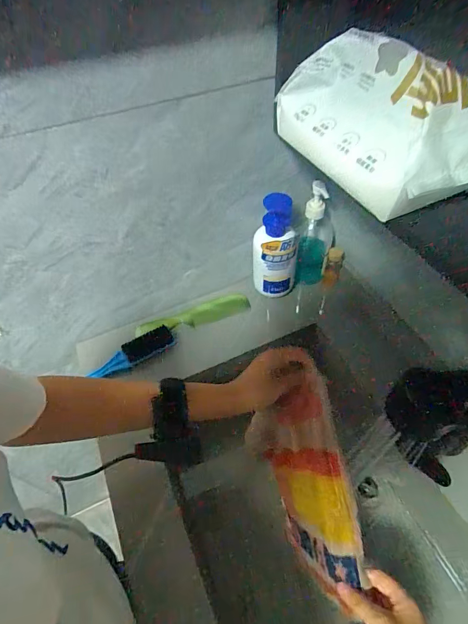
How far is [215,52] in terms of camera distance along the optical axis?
1.261 feet

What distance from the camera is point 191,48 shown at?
1.212ft

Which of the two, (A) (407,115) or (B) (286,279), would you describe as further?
(B) (286,279)

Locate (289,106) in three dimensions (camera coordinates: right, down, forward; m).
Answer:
(0.064, -0.237, 0.414)

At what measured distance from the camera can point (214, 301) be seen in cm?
66.2

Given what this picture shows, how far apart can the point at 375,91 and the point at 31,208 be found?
39.4 cm

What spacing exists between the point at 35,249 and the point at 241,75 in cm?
33.2

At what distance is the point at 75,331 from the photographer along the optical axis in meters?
0.606

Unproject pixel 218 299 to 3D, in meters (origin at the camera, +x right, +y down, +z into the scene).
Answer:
(-0.028, -0.024, 0.663)

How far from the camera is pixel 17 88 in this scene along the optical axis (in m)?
0.330

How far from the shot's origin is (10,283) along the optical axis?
0.487 metres

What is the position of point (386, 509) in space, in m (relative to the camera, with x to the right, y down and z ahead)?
(0.243, 0.316, 0.573)

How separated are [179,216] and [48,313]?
0.253 meters

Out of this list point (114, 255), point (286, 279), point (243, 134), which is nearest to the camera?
point (243, 134)

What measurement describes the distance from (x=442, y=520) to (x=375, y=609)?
0.263 metres

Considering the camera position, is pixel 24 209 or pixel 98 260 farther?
pixel 98 260

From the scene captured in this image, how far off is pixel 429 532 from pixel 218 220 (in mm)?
576

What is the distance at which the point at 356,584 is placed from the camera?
1.207ft

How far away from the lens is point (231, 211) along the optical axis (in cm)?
56.5

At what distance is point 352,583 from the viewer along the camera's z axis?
370 millimetres

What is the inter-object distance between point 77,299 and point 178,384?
269 mm

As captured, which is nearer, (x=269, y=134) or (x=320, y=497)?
(x=320, y=497)

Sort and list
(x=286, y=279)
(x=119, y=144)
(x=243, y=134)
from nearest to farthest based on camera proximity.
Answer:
1. (x=119, y=144)
2. (x=243, y=134)
3. (x=286, y=279)
